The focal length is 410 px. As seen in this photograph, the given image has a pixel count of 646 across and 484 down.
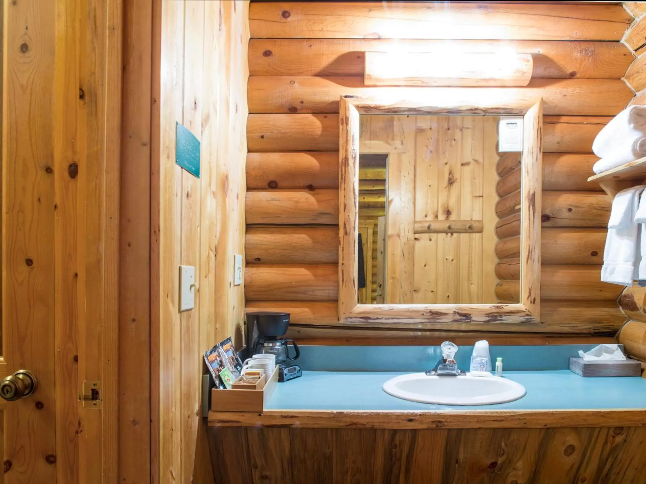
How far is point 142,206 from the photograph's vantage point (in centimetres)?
99

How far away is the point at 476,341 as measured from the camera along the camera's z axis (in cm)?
181

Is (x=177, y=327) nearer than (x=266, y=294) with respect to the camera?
Yes

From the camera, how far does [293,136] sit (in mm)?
1923

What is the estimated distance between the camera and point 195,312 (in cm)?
125

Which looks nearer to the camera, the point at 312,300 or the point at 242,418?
the point at 242,418

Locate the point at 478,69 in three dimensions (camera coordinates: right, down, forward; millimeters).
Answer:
(701, -777, 1830)

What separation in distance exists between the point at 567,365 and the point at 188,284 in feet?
5.50

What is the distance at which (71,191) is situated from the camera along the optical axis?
3.21 feet

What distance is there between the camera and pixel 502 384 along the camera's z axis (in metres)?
1.62

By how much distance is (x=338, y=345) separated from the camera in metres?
1.86

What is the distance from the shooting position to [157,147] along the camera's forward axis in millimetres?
1000

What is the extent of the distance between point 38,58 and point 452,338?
1.78 metres

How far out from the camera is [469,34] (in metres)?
1.89

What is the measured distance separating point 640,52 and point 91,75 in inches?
87.6

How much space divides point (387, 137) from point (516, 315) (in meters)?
1.00

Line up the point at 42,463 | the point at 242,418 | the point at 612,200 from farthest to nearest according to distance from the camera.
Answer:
the point at 612,200
the point at 242,418
the point at 42,463

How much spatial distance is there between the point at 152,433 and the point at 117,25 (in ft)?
3.18

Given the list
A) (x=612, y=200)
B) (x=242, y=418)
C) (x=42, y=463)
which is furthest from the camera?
(x=612, y=200)

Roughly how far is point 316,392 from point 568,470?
90 centimetres

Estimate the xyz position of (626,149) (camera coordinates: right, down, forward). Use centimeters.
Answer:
(116, -35, 154)

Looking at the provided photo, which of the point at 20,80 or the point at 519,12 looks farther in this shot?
the point at 519,12

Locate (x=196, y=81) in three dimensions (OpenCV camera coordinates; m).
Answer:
(-0.39, -0.49, 1.27)
